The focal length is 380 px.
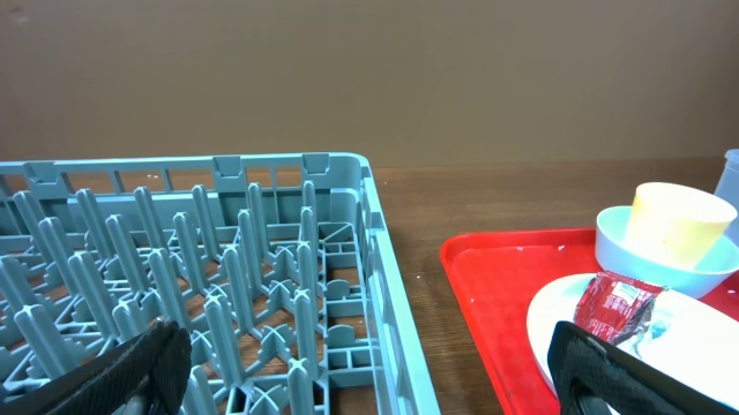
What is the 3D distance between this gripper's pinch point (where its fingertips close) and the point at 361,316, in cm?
24.2

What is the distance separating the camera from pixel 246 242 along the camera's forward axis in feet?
1.053

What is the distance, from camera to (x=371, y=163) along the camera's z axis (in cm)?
62.1

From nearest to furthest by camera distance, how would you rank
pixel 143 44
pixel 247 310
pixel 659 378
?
pixel 659 378 < pixel 247 310 < pixel 143 44

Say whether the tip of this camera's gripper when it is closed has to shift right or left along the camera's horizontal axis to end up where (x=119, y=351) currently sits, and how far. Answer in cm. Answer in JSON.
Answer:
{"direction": "left", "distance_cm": 5.0}

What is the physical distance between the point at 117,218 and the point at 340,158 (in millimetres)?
211

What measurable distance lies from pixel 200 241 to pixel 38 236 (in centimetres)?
15.3

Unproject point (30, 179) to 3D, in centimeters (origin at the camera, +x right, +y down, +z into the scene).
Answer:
(-34.5, -3.0, 37.6)

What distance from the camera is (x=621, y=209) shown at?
405mm

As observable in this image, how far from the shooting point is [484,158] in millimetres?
643

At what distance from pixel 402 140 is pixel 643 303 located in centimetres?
39.7

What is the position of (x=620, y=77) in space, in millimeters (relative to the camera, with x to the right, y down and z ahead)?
(404, -212, 600)

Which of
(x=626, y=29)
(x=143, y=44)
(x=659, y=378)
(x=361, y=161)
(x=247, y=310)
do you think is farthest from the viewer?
(x=626, y=29)

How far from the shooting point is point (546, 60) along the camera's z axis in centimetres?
57.1

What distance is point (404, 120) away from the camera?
592 millimetres

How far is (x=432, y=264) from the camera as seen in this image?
40.4cm

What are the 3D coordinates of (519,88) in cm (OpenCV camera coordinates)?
(23.4, -19.1, 58.9)

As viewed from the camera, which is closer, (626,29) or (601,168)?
(626,29)

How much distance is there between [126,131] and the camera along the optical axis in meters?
0.551

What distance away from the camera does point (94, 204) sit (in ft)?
1.191

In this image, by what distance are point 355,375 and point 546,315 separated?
0.565ft

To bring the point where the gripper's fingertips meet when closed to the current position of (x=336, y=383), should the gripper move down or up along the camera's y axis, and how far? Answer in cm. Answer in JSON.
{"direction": "down", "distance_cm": 9.2}

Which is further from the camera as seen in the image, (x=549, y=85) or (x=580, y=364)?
(x=549, y=85)

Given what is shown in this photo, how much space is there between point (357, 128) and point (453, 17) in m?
0.209

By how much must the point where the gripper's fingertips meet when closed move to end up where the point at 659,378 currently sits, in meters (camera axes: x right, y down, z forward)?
(0.051, -0.004, -0.031)

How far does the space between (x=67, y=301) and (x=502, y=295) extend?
15.58 inches

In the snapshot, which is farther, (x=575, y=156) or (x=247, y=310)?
(x=575, y=156)
